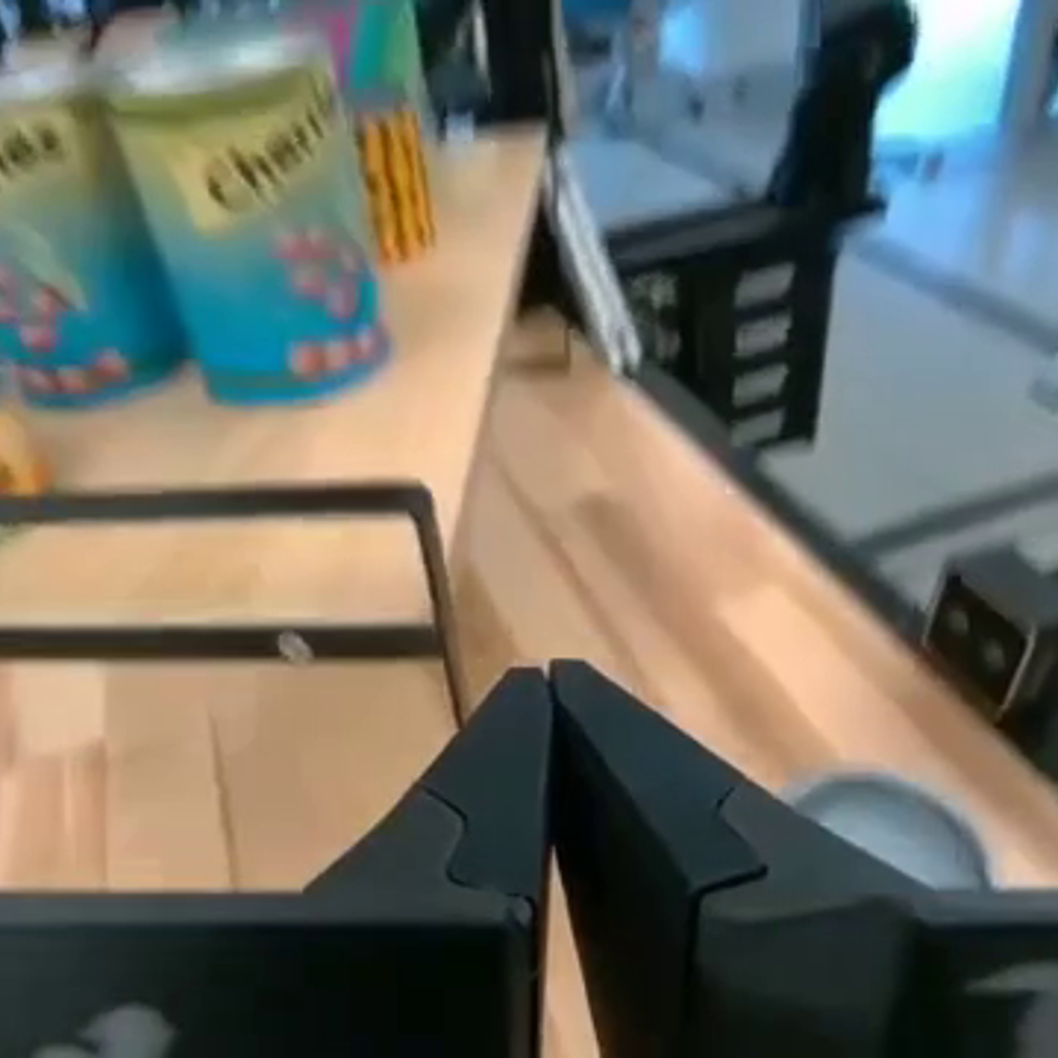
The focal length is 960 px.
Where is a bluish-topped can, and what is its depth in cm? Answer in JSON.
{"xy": [230, 127], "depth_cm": 25.0}
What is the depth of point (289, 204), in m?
0.265
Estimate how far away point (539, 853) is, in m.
0.064
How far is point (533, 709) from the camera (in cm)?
9.1
